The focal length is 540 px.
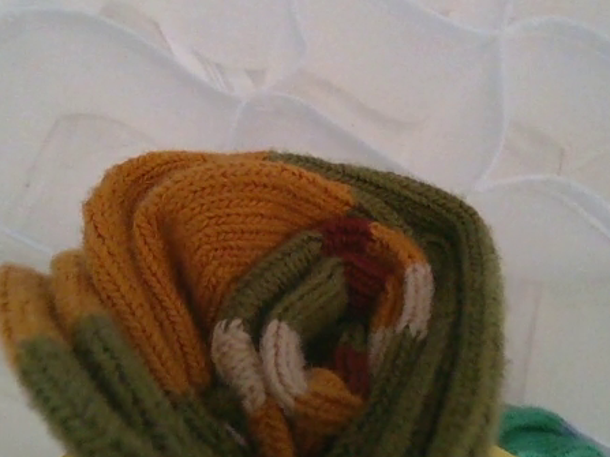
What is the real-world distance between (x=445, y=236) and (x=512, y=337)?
0.194 meters

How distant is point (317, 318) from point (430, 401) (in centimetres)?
1.9

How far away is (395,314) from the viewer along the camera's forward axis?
0.236 ft

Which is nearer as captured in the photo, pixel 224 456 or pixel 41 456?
pixel 224 456

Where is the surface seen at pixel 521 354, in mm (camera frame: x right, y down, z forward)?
(99, 57, 247)

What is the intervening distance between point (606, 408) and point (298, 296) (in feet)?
0.763

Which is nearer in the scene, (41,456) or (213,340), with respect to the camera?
(213,340)

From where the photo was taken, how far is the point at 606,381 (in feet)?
0.820

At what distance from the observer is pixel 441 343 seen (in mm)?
67

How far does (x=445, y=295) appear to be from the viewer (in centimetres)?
7.1

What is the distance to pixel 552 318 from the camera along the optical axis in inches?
9.99

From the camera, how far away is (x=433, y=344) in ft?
0.222

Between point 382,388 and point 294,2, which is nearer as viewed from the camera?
point 382,388

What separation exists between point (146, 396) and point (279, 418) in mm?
17

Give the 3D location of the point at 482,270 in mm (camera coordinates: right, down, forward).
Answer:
(23, 6, 71)

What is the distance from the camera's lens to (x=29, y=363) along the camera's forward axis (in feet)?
0.184

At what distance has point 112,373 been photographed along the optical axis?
59mm
